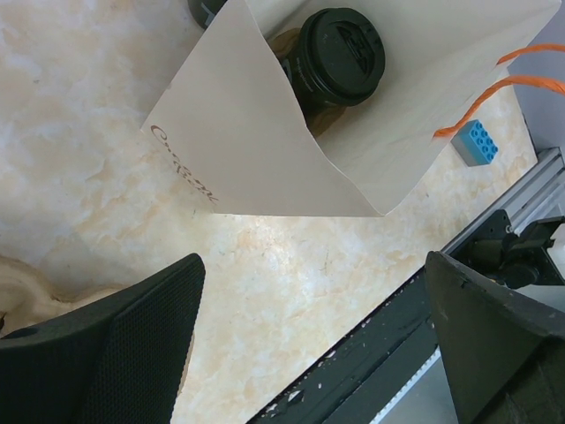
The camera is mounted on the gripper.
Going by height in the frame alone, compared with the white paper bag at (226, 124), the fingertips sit lower.
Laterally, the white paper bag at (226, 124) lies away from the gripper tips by 5.0 cm left.
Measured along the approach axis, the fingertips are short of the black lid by 26.0 cm.
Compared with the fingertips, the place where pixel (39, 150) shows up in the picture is higher.
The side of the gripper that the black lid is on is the right.
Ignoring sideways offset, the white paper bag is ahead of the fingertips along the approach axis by 9.7 cm.
